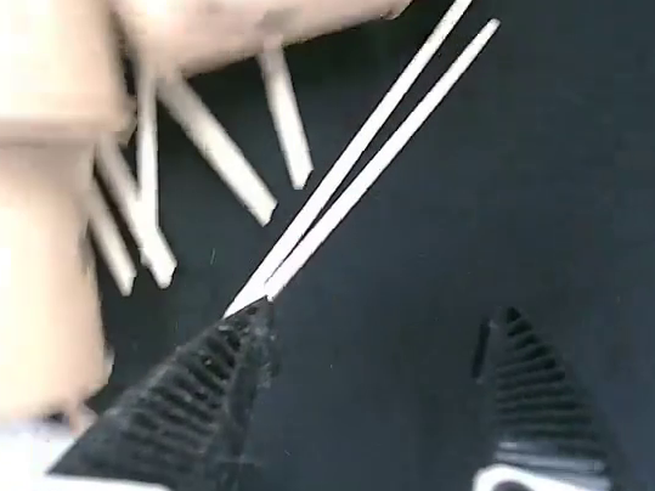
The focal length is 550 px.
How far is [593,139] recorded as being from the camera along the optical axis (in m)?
0.267

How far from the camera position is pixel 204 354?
4.35 inches

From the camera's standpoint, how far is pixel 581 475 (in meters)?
0.082

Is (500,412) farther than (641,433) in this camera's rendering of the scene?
No

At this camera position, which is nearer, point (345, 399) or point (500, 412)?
point (500, 412)

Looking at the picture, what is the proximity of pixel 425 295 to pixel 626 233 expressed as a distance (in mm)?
109

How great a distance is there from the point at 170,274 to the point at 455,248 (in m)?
0.130

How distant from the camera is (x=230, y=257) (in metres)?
0.236

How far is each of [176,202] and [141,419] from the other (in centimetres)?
14.6

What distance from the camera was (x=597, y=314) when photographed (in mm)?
287

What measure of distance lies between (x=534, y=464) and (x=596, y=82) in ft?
0.755

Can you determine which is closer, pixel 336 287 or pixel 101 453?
pixel 101 453

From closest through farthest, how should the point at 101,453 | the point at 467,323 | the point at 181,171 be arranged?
the point at 101,453, the point at 181,171, the point at 467,323

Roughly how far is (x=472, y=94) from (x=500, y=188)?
1.81 inches

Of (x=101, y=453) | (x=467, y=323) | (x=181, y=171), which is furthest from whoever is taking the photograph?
(x=467, y=323)

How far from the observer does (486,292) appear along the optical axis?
27.0 cm

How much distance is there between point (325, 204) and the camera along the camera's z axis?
0.793ft

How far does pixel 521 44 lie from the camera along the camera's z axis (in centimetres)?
25.0

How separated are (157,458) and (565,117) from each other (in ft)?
0.795

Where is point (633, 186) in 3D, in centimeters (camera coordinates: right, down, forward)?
(15.2, -2.9, 27.8)

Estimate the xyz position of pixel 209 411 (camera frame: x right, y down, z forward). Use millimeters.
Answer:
(-21, 29, 97)

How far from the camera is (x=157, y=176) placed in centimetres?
22.3

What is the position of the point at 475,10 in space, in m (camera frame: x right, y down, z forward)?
(0.065, -0.103, 0.242)
